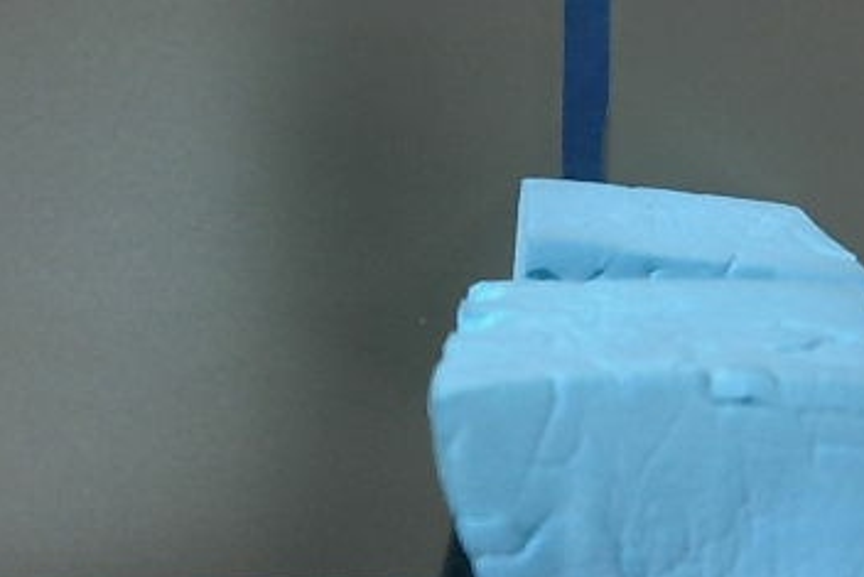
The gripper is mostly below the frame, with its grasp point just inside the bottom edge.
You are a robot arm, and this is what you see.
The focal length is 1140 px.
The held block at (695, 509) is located 2.1 centimeters from the end effector's fingertips.
